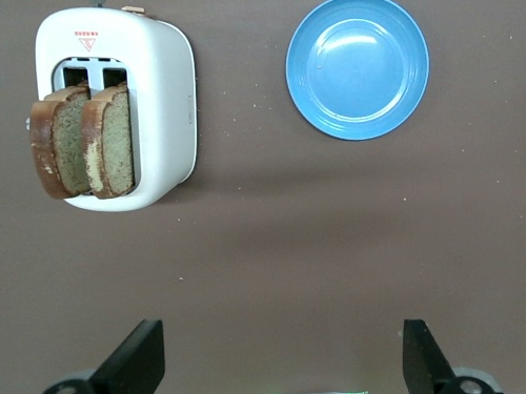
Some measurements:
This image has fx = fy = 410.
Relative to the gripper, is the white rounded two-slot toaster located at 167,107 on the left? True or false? True
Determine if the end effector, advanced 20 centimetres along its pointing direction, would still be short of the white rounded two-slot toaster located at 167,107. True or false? True
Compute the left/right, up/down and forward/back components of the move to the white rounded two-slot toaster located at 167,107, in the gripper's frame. 15.4 centimetres left, 11.2 centimetres up, 31.2 centimetres forward
